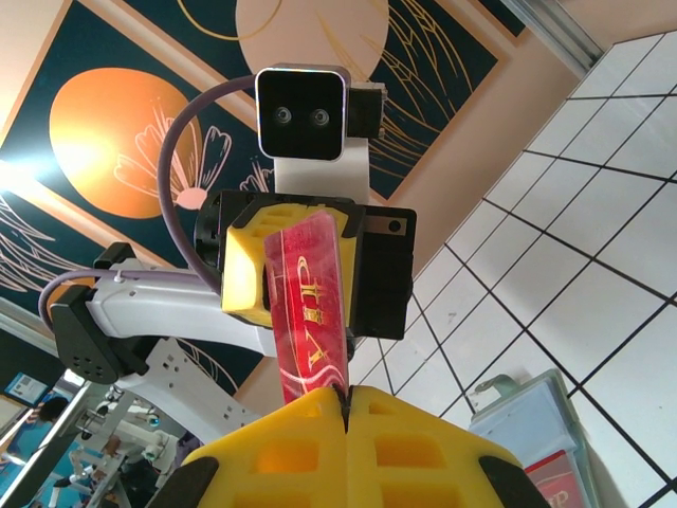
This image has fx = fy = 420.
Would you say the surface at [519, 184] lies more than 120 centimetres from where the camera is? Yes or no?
no

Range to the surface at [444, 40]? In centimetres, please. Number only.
70.6

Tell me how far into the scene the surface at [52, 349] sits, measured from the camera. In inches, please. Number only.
33.8

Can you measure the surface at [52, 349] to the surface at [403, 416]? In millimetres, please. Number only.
1003

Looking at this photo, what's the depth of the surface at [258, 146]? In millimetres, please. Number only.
742

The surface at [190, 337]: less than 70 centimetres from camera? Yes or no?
yes

